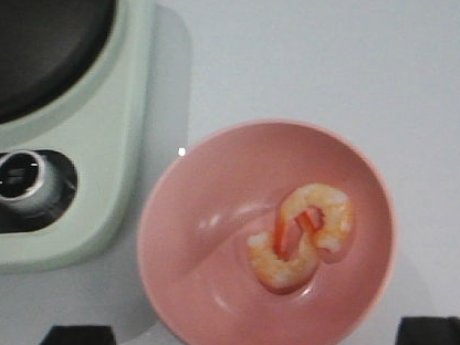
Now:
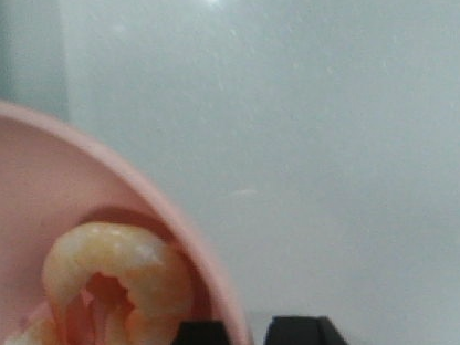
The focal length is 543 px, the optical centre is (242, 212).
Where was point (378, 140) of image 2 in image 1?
[384, 112]
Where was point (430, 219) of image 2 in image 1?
[415, 153]
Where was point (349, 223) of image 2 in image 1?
[367, 155]
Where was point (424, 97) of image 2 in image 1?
[409, 92]
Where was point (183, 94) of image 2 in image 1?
[265, 85]
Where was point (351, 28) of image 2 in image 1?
[368, 57]
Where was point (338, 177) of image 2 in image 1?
[361, 130]
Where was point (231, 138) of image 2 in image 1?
[295, 108]
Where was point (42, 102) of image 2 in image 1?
[169, 86]
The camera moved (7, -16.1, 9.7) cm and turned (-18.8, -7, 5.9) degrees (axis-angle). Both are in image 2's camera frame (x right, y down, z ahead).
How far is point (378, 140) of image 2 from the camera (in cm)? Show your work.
In image 1: (384, 112)
Lens distortion: small
With the camera's turn undone = (384, 112) rotated by (18.8, 7, -5.9) degrees = (459, -123)
Disparity in y = -123 − 140 = -263 px
Pixels from centre = -123 − 212 = -335 px
Depth = (focal length × move down − pixels from centre × move ahead) ÷ disparity = (543 × (-16.1) − (-335) × 9.7) ÷ (-263) = (-8742.3 − (-3249.5)) ÷ (-263) = -5492.8 ÷ (-263) = 20.9 cm
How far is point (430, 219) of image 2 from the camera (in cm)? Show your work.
In image 1: (415, 153)
Lens distortion: small
With the camera's turn undone = (415, 153) rotated by (18.8, 7, -5.9) degrees = (497, -75)
Disparity in y = -75 − 219 = -294 px
Pixels from centre = -75 − 212 = -287 px
Depth = (focal length × move down − pixels from centre × move ahead) ÷ disparity = (543 × (-16.1) − (-287) × 9.7) ÷ (-294) = (-8742.3 − (-2783.9)) ÷ (-294) = -5958.4 ÷ (-294) = 20.3 cm
